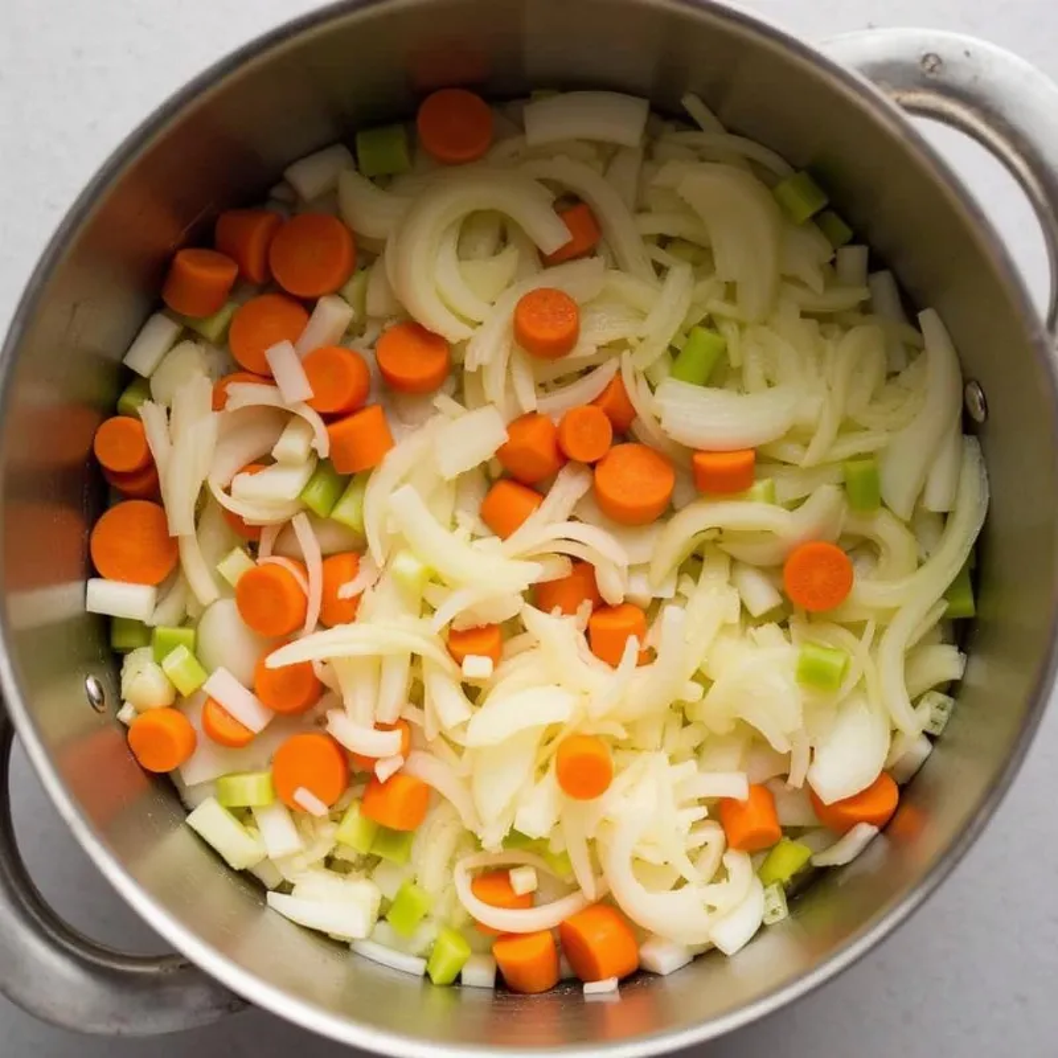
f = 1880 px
Using depth, how far is the diced celery @ column 447, row 956 from the orange carrot round @ column 134, row 544 in cm? Digits only.
14.1
Could you tell me whether the diced celery @ column 447, row 956 would fit into a gap 2 centimetres wide? Yes or no?
yes
The orange carrot round @ column 134, row 544 width in cm? Digits only.
2.4
